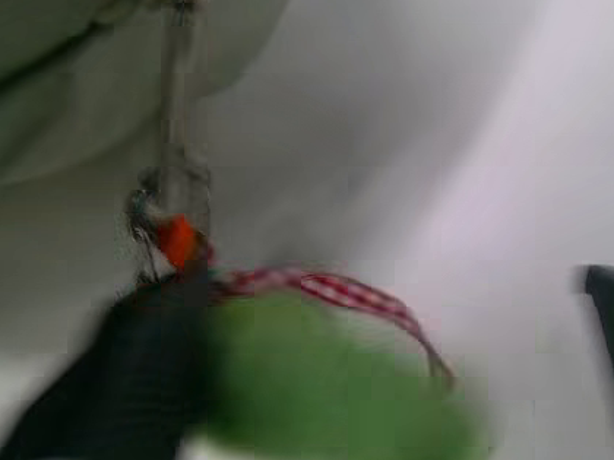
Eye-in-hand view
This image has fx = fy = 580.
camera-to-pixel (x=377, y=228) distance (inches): 6
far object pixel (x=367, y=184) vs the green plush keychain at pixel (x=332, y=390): pixel (x=367, y=184)
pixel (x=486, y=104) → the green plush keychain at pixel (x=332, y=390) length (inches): 5
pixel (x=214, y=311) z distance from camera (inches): 3
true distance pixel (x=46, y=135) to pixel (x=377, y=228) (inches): 3
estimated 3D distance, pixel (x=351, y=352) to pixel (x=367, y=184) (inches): 3
